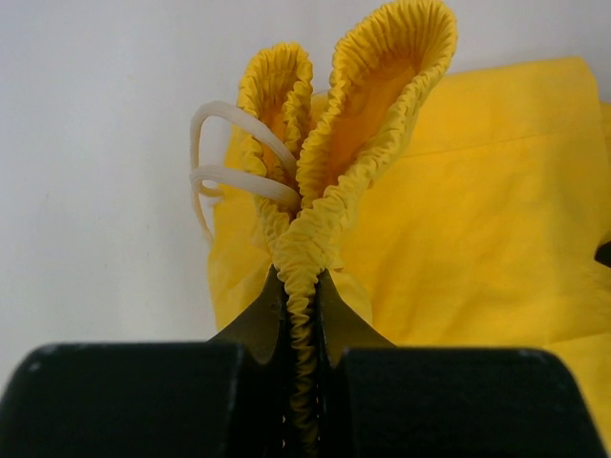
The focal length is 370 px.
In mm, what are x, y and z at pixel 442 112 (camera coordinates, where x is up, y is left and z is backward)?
(102, -120, -324)

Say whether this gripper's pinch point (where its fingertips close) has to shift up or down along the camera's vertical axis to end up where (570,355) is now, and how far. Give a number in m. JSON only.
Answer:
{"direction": "down", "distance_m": 0.084}

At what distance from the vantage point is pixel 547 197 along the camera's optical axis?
305 millimetres

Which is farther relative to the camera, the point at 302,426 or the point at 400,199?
the point at 400,199

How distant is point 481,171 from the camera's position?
314 mm

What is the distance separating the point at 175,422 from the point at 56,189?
1.387ft

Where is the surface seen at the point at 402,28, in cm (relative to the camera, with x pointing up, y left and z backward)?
(7.2, -3.5, -13.2)

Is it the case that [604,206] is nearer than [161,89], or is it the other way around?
[604,206]

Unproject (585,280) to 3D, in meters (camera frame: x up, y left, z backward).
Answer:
(-0.042, -0.229, -0.299)

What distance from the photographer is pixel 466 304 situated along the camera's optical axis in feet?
0.996

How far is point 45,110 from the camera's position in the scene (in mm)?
385

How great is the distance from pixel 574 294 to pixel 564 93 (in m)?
0.167

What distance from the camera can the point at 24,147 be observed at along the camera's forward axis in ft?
1.261

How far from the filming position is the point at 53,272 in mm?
368

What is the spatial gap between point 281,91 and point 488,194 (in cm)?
23.0

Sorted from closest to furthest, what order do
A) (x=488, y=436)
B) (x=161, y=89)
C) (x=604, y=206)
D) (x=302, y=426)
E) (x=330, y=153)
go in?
(x=488, y=436)
(x=302, y=426)
(x=330, y=153)
(x=604, y=206)
(x=161, y=89)

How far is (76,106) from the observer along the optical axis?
1.245ft

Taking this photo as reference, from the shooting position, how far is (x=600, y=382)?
292mm

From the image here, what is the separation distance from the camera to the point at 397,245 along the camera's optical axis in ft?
1.043

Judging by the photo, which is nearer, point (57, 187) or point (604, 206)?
point (604, 206)

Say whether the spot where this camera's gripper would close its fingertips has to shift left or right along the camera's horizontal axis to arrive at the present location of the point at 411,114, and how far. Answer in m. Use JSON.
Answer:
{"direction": "right", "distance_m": 0.039}

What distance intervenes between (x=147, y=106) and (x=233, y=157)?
0.349ft

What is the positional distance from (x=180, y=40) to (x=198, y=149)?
0.373 ft

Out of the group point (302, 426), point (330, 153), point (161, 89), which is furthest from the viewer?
point (161, 89)

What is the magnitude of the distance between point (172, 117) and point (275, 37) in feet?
0.412

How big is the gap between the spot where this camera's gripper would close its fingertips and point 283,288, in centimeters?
3.1

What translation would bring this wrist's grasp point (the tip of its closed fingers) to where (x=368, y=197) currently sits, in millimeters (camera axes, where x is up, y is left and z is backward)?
(45, -58, -177)
